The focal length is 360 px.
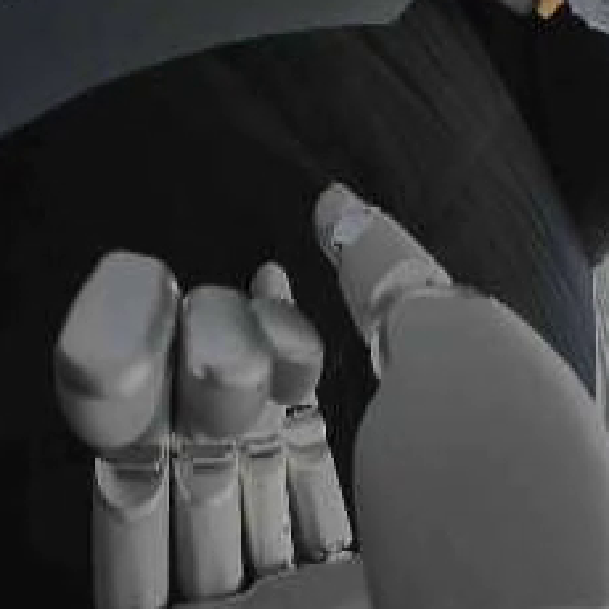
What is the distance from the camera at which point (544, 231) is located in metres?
1.78

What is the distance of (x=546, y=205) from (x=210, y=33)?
2.26 metres

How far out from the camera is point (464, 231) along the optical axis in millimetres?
1295

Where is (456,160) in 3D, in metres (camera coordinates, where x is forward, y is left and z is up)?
(1.382, -0.626, 0.501)

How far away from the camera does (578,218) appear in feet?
7.42

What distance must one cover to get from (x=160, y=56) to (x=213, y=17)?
0.207 feet

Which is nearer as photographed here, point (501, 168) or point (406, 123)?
point (406, 123)

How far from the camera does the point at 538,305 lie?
153.7cm

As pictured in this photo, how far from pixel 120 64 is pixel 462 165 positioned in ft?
4.65

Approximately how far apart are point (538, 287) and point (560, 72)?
4.601ft

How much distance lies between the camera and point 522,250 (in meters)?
1.56

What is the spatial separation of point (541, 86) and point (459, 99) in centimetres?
108.7

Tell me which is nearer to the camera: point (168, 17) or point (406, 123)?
point (168, 17)

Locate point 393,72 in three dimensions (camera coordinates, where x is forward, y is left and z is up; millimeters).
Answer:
(1258, -321, 724)

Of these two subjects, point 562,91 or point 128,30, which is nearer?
point 128,30

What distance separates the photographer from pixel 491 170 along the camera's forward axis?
5.089 feet

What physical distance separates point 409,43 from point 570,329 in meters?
1.55

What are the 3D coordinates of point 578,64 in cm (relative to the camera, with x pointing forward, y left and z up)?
(183.1, -183.2, 141.1)

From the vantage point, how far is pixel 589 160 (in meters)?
2.06

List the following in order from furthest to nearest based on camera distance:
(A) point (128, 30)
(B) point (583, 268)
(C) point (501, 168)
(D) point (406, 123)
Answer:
(B) point (583, 268) > (C) point (501, 168) > (D) point (406, 123) > (A) point (128, 30)

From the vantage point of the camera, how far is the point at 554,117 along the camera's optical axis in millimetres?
2042

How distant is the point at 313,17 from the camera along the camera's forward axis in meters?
0.47

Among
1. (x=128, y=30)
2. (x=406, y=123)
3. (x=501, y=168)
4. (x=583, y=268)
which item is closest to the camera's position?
(x=128, y=30)
